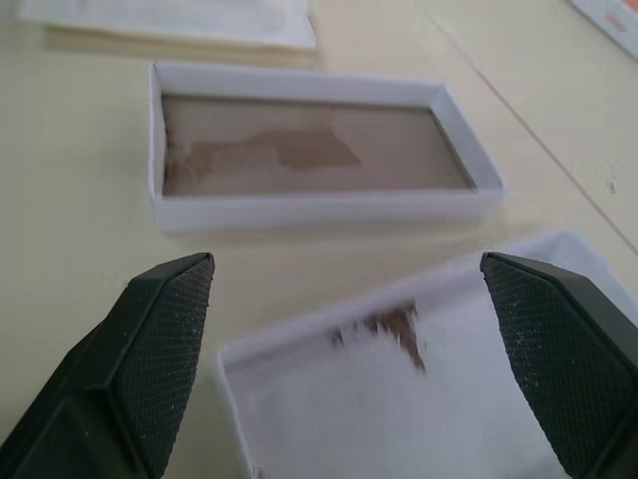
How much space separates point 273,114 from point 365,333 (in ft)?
0.468

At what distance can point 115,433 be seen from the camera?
0.058m

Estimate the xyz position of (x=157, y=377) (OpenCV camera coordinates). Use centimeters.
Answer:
(-2.7, 2.4, 6.7)

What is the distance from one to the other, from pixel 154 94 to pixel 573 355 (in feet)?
0.699

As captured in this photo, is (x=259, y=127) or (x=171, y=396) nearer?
(x=171, y=396)

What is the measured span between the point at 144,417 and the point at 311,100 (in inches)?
9.05

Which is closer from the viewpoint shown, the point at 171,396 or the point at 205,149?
the point at 171,396

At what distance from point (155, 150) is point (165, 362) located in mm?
144

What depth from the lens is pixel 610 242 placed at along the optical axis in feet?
0.802

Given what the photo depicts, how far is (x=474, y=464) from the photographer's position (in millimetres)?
147

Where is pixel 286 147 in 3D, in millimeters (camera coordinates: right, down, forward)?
(-15, -52, 224)

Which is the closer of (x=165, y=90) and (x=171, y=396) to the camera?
(x=171, y=396)

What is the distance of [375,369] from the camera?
6.40 inches

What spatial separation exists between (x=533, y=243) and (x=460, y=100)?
138 millimetres

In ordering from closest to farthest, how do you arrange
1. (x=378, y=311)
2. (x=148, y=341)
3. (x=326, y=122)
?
(x=148, y=341) < (x=378, y=311) < (x=326, y=122)

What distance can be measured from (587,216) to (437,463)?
20.0 cm

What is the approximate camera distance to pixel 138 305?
67mm

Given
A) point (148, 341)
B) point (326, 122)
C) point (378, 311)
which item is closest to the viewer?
point (148, 341)

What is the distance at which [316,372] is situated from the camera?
0.513ft

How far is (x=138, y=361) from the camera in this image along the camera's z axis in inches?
2.42

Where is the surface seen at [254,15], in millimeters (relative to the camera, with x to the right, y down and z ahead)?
(-46, -173, 302)

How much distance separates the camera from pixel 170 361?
0.238 ft

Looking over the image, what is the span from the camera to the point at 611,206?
0.268 meters
